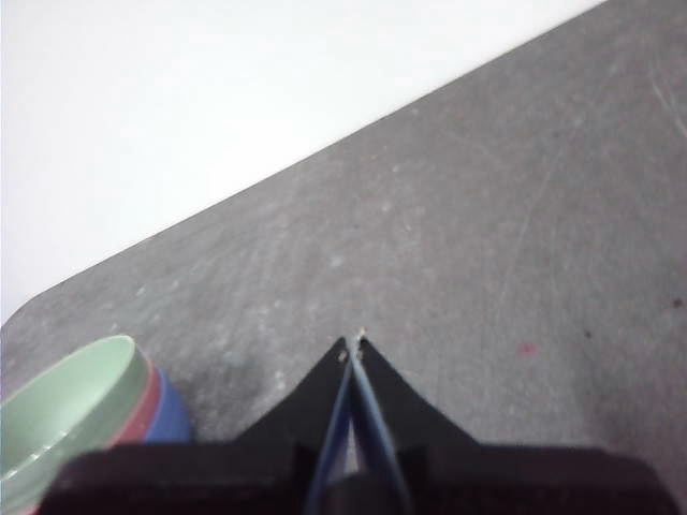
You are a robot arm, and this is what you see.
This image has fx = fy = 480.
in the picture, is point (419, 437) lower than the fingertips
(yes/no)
yes
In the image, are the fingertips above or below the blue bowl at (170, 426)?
above
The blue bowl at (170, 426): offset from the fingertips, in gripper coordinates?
left 0.129 m, down 0.165 m and forward 0.163 m
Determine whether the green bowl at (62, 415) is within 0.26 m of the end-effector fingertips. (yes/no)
no
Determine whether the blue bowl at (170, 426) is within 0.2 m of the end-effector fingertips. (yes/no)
no
